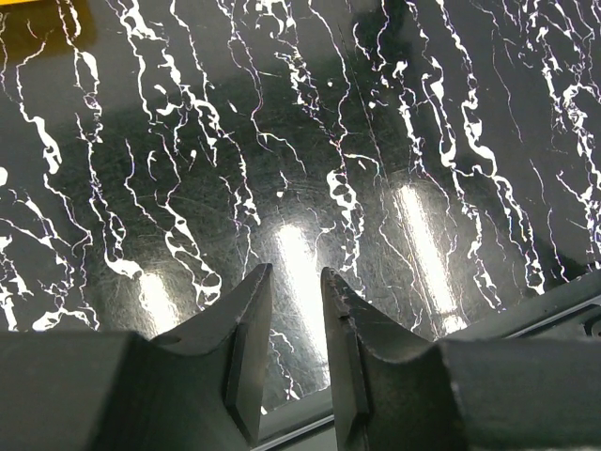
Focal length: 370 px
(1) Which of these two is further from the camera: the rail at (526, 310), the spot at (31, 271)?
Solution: It would be the rail at (526, 310).
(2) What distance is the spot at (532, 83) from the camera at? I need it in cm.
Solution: Approximately 42.1 cm.
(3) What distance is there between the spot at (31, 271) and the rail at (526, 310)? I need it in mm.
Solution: About 500 mm, straight-line.
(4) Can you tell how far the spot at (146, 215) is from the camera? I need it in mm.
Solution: Close to 336 mm.
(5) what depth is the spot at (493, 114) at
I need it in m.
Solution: Roughly 0.409 m from the viewpoint.
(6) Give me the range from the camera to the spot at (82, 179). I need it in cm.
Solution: 32.7 cm from the camera.
